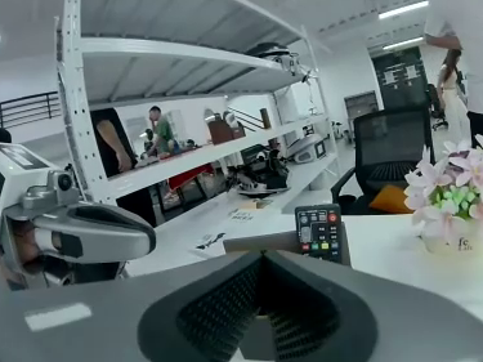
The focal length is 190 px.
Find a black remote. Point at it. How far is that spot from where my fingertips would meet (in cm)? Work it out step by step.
Where the fingertips would meet: pixel (254, 248), depth ≈ 10.7 cm
Black remote: pixel (316, 223), depth ≈ 20.1 cm
Forward = object depth - fingertip depth = 20.1 - 10.7 = 9.4 cm
Right of the fingertips ≈ 6.1 cm
Down from the fingertips ≈ 1.9 cm
Total distance = √(forward² + right² + down²) = √(9.4² + 6.1² + 1.9²) = 11.4 cm
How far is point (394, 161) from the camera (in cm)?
105.9
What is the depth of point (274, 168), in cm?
144.4
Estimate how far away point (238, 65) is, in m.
0.961
